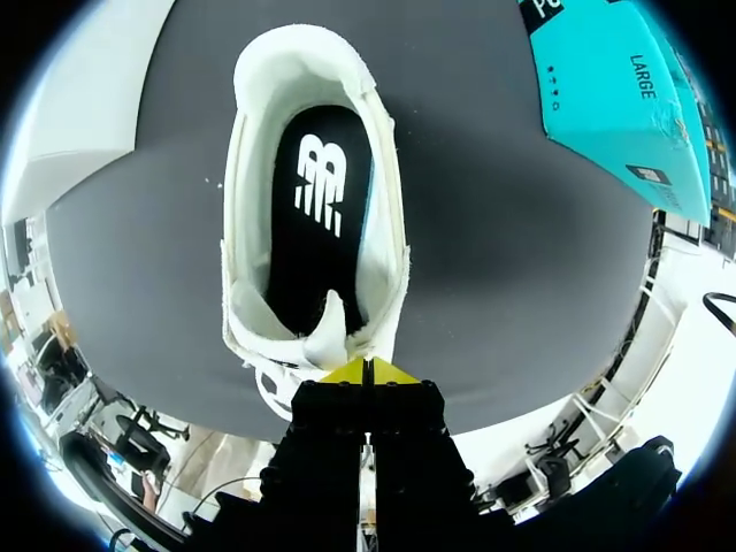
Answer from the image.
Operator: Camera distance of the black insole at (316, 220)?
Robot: approx. 14.1cm
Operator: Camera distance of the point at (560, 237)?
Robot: approx. 19.9cm
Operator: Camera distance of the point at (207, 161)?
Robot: approx. 15.2cm
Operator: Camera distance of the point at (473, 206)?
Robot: approx. 18.3cm
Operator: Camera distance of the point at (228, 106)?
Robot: approx. 13.8cm
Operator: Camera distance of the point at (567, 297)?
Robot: approx. 22.8cm
